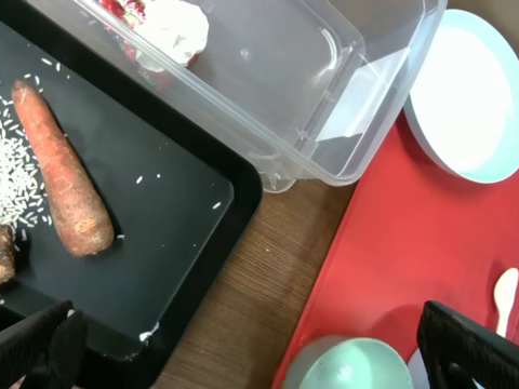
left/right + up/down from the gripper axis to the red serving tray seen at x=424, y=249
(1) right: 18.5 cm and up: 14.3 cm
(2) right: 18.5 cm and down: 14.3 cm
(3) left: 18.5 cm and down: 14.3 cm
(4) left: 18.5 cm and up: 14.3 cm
(2) right: 18.5 cm and down: 14.3 cm
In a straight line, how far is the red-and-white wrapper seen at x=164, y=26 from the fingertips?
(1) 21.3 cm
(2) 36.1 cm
(1) 21.3 cm
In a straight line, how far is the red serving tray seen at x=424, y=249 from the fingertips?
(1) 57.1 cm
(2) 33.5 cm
(2) 33.5 cm
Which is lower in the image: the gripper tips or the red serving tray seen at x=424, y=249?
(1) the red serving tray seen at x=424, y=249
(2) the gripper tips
(2) the gripper tips
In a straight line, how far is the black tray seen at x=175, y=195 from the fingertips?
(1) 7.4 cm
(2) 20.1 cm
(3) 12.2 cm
(2) 20.1 cm
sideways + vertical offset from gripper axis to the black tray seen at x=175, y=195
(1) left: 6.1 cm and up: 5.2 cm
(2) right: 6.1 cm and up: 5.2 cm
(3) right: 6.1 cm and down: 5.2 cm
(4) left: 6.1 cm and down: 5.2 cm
(4) left: 6.1 cm and down: 5.2 cm
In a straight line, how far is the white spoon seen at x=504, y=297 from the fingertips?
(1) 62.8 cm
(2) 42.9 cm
(2) 42.9 cm
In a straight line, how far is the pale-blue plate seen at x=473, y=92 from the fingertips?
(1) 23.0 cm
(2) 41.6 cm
(2) 41.6 cm
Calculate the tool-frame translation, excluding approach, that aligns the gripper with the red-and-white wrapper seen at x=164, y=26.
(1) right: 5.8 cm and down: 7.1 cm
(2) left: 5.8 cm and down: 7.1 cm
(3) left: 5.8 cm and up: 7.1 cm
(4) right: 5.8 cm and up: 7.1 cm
(3) left: 5.8 cm and up: 7.1 cm
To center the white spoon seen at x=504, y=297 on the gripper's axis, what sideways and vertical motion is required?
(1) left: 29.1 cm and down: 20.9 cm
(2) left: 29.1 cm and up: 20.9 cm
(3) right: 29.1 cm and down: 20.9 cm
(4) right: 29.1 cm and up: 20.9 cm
(3) right: 29.1 cm and down: 20.9 cm
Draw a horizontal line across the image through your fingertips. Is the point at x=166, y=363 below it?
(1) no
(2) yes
(2) yes
